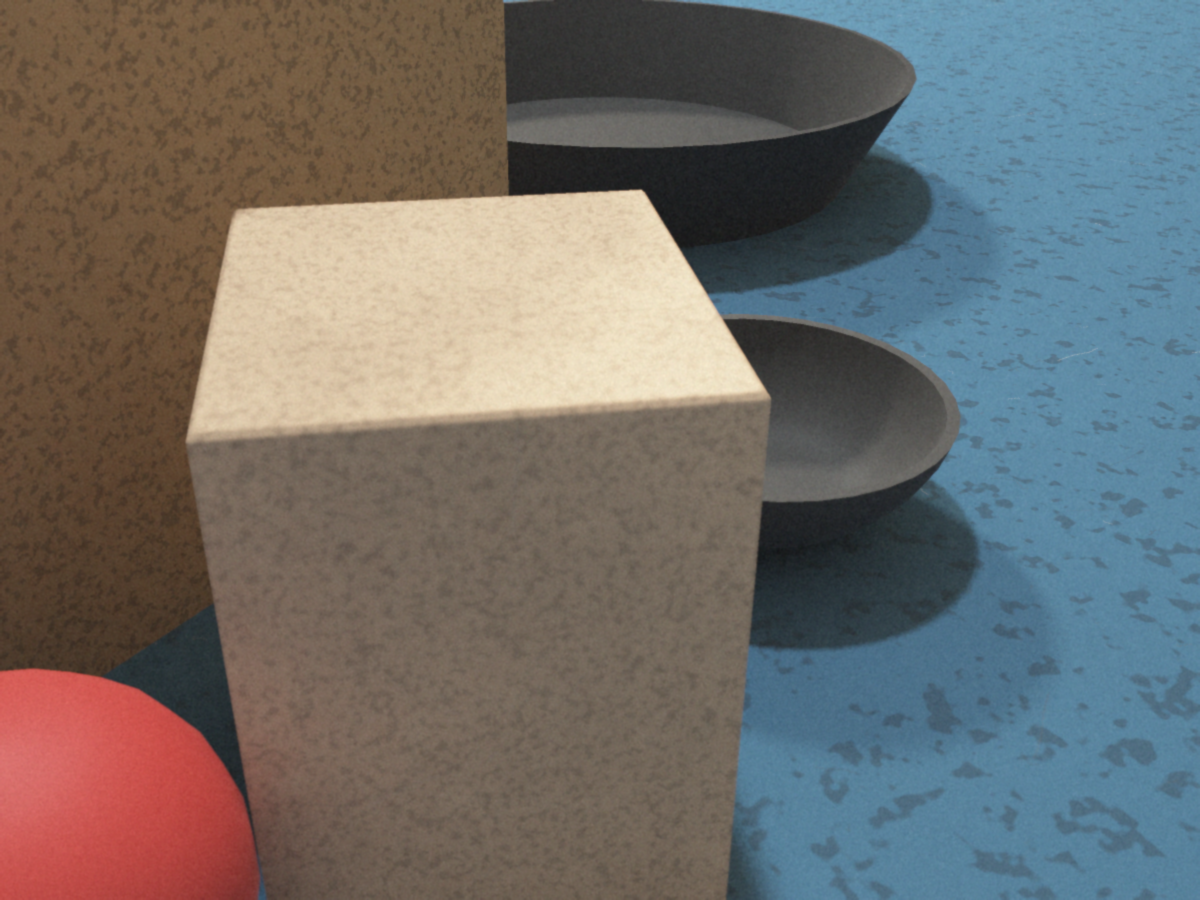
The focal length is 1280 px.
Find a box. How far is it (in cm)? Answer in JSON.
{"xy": [480, 548], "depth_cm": 16.5}
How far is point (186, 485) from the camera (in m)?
0.261
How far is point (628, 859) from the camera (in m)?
0.200
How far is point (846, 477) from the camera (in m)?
0.318
